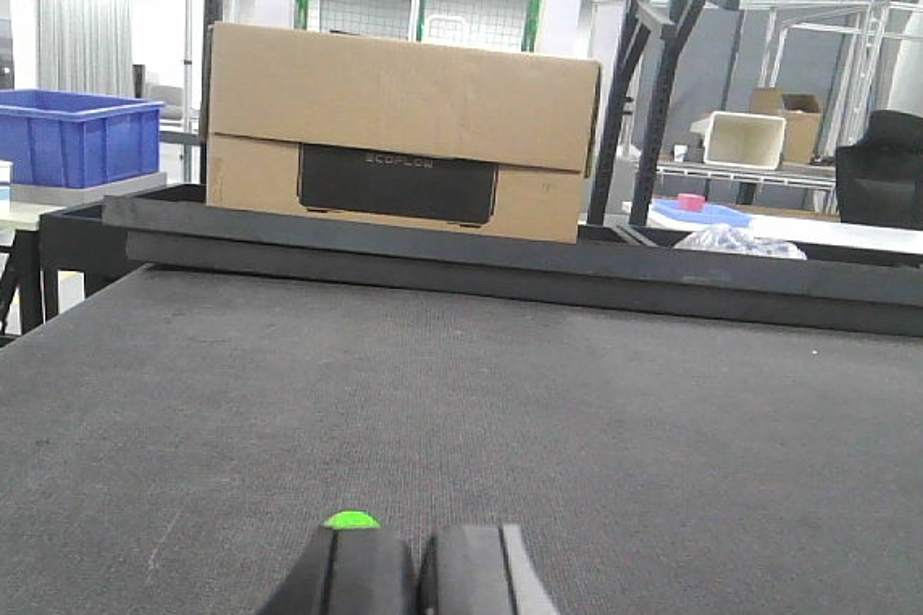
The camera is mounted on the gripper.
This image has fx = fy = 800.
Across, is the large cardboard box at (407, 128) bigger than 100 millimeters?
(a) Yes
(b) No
a
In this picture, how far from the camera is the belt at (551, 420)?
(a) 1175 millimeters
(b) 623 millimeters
b
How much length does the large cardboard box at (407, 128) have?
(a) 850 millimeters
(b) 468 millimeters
b
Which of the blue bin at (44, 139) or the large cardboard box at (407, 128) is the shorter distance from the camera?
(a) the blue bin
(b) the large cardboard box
b
